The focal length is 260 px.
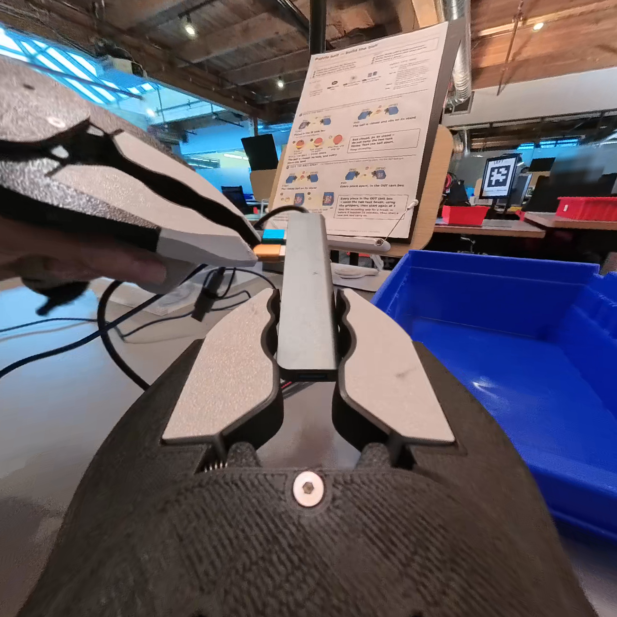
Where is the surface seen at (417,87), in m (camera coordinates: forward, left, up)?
(0.470, -0.197, 0.401)

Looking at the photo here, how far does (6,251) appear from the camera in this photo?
120mm

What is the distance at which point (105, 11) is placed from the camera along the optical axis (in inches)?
149.77

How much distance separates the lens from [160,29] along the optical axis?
421.9cm

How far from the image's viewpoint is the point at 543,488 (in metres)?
0.13

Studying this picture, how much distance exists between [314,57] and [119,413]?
0.78 m

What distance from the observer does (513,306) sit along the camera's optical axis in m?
0.35

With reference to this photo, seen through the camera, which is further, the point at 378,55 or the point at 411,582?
the point at 378,55

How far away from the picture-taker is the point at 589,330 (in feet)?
0.91

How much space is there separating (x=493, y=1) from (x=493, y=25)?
26.0cm

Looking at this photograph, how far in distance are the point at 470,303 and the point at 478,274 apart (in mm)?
41

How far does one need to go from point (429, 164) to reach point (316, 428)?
45.5 cm

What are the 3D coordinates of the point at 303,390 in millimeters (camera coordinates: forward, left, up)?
(253, 5, -80)

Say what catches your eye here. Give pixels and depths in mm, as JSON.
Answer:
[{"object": "desk", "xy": [67, 384], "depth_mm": 259}, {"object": "blue bin", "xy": [501, 333], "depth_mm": 356}]

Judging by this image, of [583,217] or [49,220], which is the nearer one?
[49,220]

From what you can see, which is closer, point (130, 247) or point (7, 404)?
point (130, 247)

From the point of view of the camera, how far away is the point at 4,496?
16.2 centimetres

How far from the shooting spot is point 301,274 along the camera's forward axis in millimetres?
145
